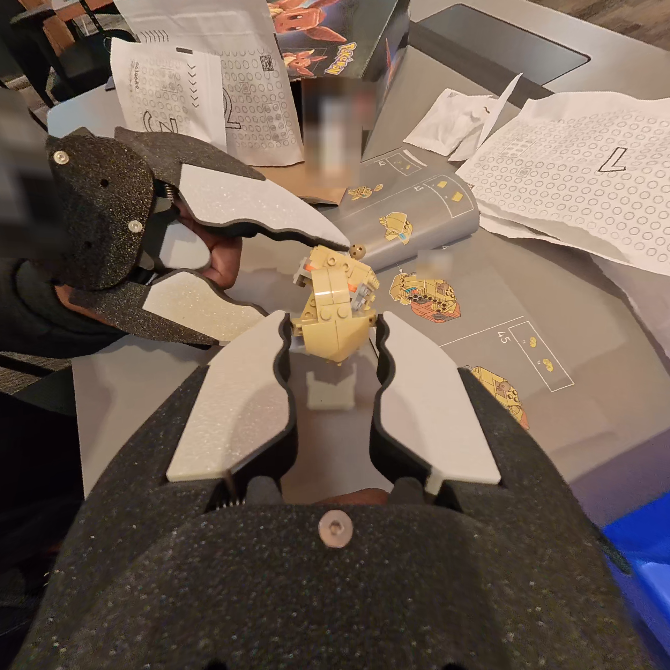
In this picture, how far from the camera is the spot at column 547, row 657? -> Somewhere near 1.5 inches.
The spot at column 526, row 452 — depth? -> I'd estimate 2.7 inches.
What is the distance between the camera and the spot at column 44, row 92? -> Depth: 57.9 inches.
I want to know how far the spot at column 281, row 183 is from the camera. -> About 13.3 inches from the camera.
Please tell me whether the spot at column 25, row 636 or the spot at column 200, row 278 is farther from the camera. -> That would be the spot at column 25, row 636.
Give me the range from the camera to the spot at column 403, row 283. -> Approximately 10.0 inches.
